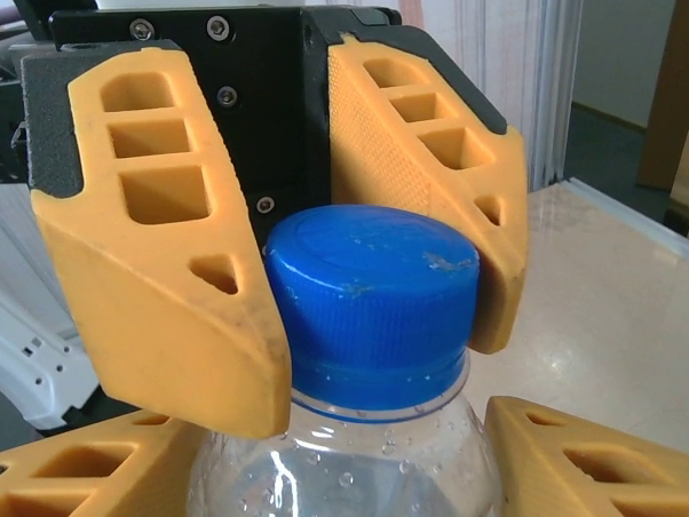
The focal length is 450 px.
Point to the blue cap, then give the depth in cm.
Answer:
(371, 286), 5.2 cm

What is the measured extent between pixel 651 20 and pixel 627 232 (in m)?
2.157

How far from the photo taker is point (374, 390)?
0.186 ft

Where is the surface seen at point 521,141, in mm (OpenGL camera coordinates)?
(33, 22, -83)

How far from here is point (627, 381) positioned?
48.8 cm

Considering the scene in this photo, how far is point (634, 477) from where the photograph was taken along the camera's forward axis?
0.069 meters

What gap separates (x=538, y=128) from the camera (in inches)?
31.96

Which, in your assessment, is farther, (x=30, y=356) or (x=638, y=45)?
(x=638, y=45)

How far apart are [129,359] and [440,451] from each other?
0.151 ft

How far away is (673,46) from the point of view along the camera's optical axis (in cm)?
164.7

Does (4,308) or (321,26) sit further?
(4,308)

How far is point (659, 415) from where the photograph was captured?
0.452 metres

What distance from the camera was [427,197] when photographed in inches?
2.92

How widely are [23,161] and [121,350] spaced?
0.593 feet

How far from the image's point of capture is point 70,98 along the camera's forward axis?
0.227ft

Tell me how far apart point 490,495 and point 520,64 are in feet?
2.617

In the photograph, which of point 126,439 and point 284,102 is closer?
point 126,439

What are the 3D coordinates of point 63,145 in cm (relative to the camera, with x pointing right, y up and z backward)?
(-4.0, 1.6, -6.3)
